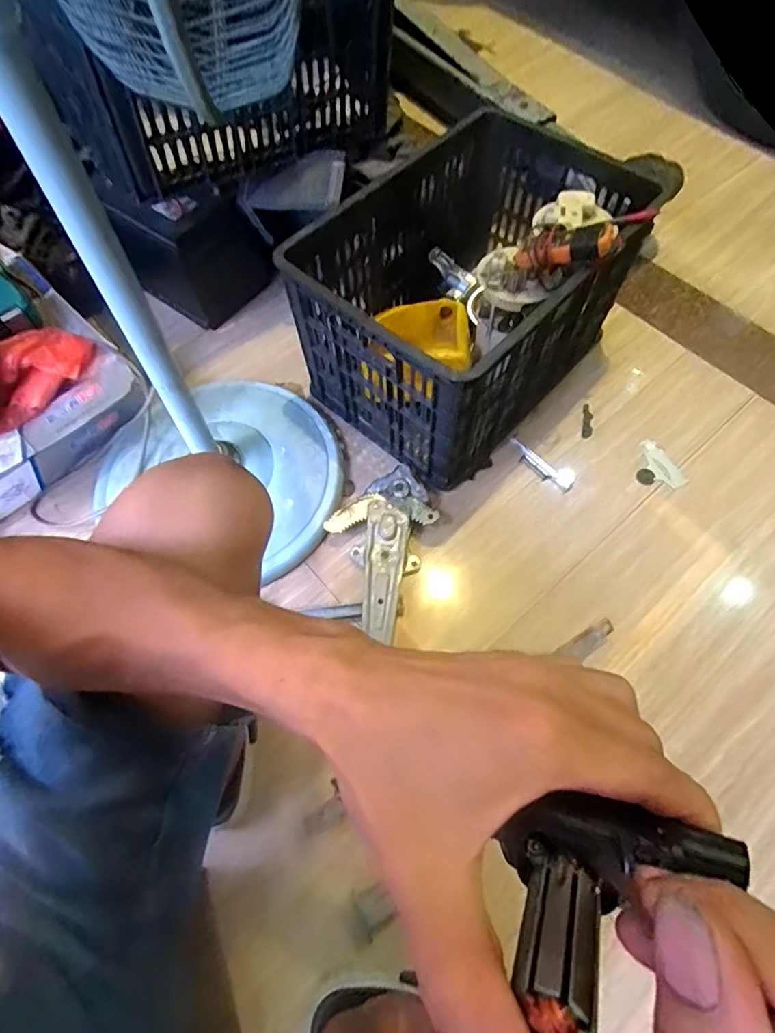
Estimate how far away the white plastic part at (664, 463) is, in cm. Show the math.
Endpoints: (641, 442), (681, 487)
Physical span ≈ 9.9 cm
Span in the image = √((681 − 641)² + (487 − 442)²) = 60 px
Focal length ≈ 520 px
Depth = focal length × physical span / span in the image = 520 × 9.9 / 60 = 85.8 cm
